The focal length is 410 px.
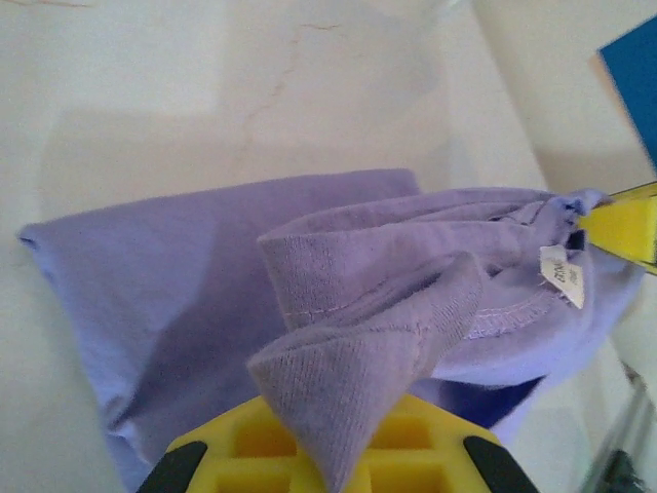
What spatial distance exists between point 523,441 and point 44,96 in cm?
41.8

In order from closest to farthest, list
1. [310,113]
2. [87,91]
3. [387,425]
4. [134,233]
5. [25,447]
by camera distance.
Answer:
[387,425] < [25,447] < [134,233] < [87,91] < [310,113]

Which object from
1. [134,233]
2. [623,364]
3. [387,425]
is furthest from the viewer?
[623,364]

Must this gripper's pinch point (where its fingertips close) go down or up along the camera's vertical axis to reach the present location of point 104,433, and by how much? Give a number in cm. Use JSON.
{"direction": "down", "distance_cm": 3.8}

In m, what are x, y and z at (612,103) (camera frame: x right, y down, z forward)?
(0.431, -0.217, 0.608)

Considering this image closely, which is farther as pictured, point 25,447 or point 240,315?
point 240,315

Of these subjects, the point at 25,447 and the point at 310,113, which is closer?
the point at 25,447

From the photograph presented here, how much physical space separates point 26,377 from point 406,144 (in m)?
0.336

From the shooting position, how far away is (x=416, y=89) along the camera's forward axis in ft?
1.447

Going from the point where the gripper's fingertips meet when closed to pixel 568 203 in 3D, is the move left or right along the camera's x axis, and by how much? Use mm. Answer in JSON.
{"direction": "right", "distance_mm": 132}

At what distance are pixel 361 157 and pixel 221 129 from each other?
0.416 ft

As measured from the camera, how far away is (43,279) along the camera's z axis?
0.527 ft

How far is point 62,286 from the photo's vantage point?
0.153 m

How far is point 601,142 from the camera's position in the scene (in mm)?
623

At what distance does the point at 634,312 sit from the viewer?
620 millimetres

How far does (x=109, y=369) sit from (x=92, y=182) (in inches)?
3.47

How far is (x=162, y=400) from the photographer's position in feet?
0.519

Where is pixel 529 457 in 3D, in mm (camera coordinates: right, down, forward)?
(173, 183, 346)

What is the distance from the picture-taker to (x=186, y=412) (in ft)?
0.528

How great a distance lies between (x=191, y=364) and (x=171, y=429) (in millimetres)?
26

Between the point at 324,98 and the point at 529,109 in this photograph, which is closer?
the point at 324,98

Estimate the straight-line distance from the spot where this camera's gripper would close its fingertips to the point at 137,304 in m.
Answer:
0.105

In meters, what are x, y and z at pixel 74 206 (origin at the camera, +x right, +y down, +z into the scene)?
(-0.113, -0.017, 0.177)

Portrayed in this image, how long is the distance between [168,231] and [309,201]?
0.090 meters

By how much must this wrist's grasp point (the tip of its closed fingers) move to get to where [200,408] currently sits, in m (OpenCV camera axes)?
(-0.054, 0.032, 0.071)

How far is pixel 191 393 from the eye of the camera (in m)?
0.165

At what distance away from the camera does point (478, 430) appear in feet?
0.218
